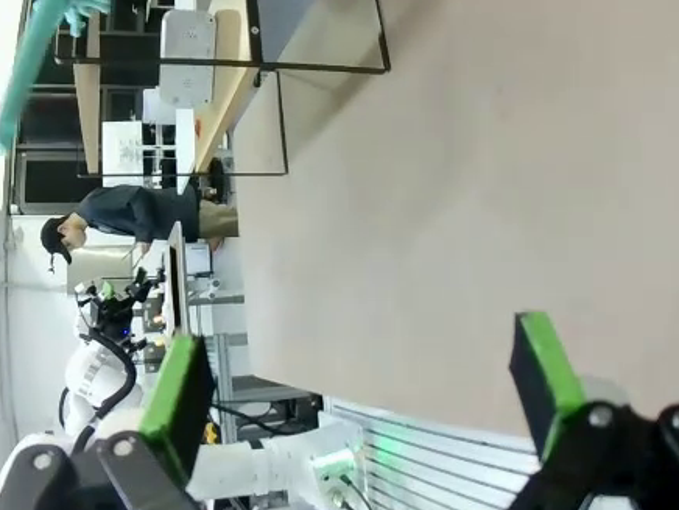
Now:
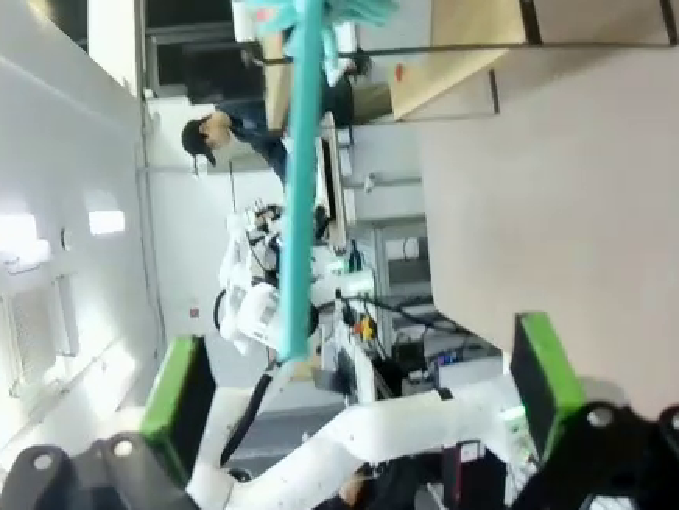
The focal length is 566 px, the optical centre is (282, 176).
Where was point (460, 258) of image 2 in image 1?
[266, 316]
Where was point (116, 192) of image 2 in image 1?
out of view
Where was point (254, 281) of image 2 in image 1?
[82, 339]
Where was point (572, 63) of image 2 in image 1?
[331, 111]
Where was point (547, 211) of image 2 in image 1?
[320, 243]
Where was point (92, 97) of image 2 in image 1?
out of view
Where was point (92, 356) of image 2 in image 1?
out of view
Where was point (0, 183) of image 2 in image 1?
out of view
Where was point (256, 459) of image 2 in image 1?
out of view
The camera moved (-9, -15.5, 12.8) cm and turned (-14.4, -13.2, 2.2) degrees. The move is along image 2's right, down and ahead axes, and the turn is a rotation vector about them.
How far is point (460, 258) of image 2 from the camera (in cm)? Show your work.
Same point in image 1: (266, 316)
Lens distortion: too large to triangulate
Estimated depth ≈ 98.8 cm
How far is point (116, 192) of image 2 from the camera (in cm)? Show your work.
Same point in image 1: out of view, so can't triangulate
Estimated depth ≈ 479.1 cm
